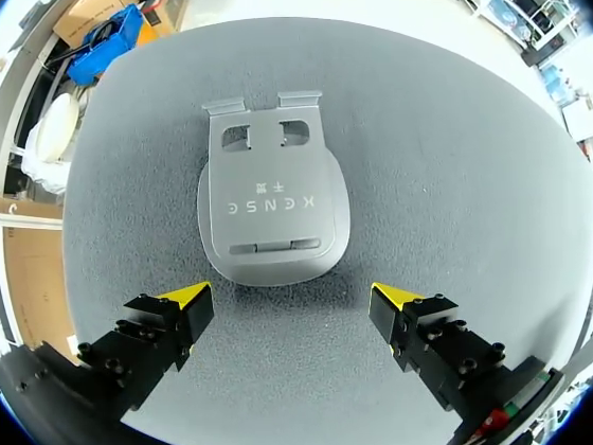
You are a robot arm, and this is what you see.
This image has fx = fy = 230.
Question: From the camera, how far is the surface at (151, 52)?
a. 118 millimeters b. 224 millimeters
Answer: a. 118 millimeters

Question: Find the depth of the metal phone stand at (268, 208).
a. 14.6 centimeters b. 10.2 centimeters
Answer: b. 10.2 centimeters

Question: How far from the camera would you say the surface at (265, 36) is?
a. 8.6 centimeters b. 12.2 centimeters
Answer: b. 12.2 centimeters

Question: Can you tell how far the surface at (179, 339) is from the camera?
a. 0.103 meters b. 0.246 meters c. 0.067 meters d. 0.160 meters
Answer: c. 0.067 meters

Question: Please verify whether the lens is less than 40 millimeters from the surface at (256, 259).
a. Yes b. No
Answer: b. No

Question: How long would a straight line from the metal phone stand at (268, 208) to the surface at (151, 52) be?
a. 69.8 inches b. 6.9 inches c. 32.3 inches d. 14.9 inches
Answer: b. 6.9 inches

